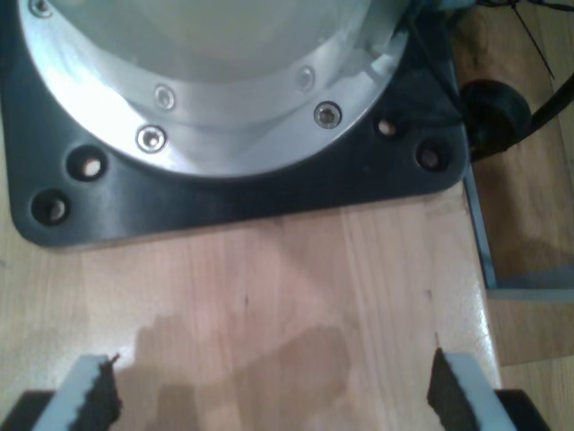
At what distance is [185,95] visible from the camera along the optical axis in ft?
0.370

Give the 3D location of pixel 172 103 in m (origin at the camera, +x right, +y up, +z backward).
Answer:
(-0.025, 0.025, -0.119)

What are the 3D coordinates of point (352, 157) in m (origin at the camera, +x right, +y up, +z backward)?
(0.020, 0.019, -0.170)

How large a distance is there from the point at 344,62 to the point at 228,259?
0.078 metres

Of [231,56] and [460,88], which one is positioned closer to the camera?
[231,56]

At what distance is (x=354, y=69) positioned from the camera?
0.451 feet

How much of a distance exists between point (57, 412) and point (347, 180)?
10.5 centimetres

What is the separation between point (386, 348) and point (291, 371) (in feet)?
0.100

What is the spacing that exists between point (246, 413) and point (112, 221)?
0.072m

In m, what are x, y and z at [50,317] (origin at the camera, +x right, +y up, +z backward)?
(-0.074, -0.030, -0.172)

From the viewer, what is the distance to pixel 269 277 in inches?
6.91

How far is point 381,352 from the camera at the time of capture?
0.173 meters

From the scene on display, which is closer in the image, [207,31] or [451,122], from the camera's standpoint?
[207,31]

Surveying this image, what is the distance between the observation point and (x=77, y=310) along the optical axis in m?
0.172

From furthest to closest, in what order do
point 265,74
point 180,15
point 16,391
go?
point 16,391
point 265,74
point 180,15

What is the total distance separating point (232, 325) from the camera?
17.3cm

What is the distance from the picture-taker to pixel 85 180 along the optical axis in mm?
172

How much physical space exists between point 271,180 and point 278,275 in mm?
32

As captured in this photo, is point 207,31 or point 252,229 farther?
point 252,229

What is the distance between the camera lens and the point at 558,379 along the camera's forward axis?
36.98 inches

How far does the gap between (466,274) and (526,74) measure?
1.005 m

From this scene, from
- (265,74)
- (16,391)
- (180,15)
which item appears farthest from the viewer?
(16,391)

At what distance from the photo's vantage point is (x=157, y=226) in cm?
17.1
